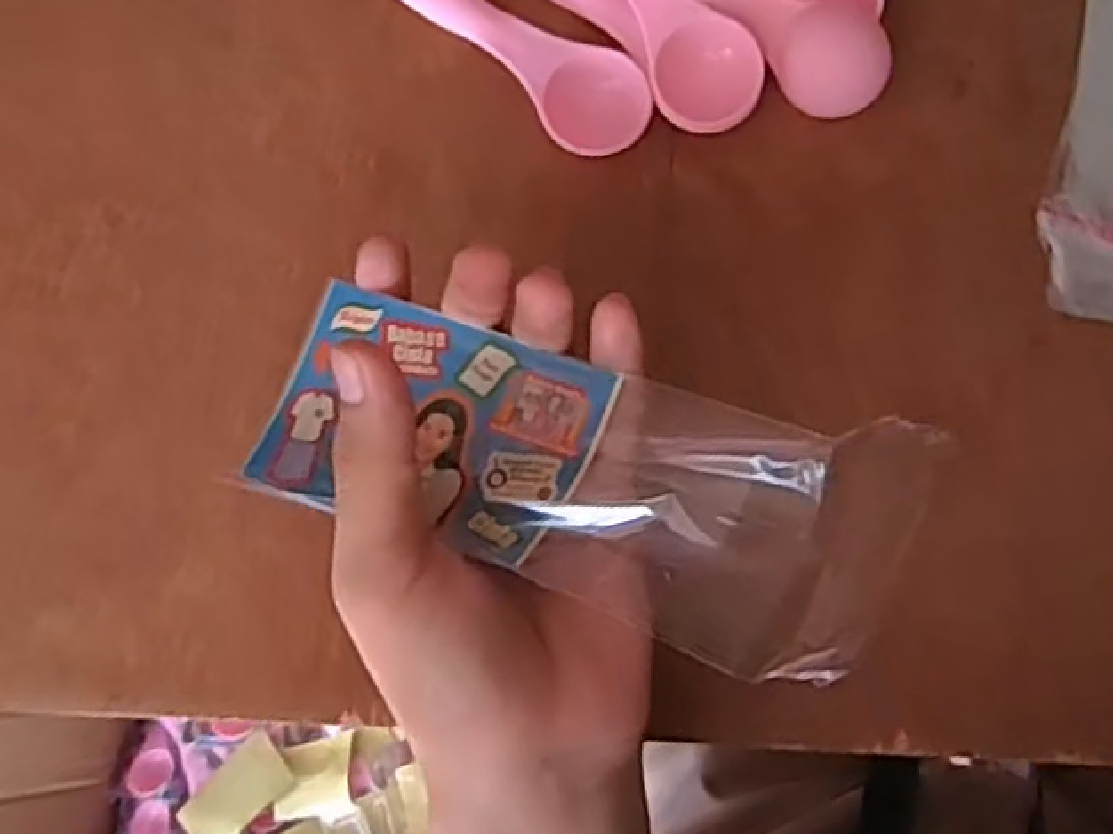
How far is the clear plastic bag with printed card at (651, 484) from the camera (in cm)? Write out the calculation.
Edges: (273, 410), (901, 567)
Real span ≈ 16.7 cm
Apparent span = √((901 - 273)² + (567 - 410)²) = 647 px
Focal length ≈ 1100 px
Distance = focal length · real span / apparent span = 1100 · 16.7 / 647 = 28.4 cm
